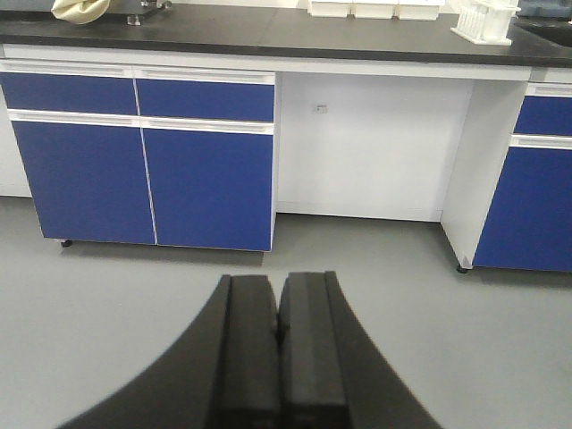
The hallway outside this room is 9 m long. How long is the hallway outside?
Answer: The hallway outside is 9 m long.
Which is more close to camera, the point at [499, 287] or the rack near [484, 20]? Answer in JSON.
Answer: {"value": "rack near [484, 20]"}
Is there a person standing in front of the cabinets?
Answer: No, nobody is there.
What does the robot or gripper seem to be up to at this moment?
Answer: Facing a workbench, holding nothing visible
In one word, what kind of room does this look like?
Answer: Laboratory
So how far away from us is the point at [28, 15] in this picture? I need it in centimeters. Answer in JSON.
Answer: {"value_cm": 139}
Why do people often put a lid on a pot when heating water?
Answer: A lid keeps the heat in, so the water boils faster.
